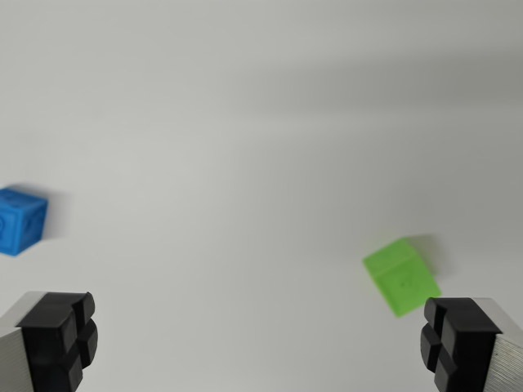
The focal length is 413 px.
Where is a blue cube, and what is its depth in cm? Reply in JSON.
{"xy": [20, 220], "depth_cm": 43.4}
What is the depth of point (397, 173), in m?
0.46
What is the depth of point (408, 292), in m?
0.44
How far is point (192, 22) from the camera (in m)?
0.44
